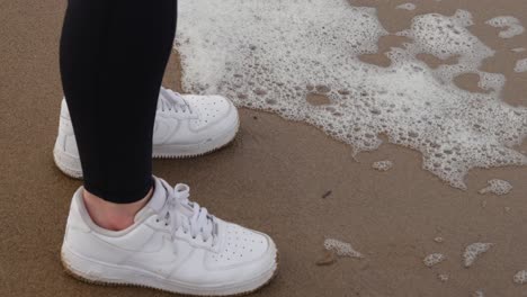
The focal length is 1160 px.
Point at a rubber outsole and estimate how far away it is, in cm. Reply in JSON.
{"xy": [154, 156], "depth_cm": 171.1}
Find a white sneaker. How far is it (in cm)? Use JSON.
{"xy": [170, 128], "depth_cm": 168.0}
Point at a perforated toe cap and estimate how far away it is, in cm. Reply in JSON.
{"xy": [241, 248], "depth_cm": 153.4}
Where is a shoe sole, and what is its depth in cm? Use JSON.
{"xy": [217, 146], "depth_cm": 174.7}
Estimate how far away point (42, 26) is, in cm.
196.1
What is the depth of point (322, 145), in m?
1.81
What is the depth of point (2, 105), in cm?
178.1
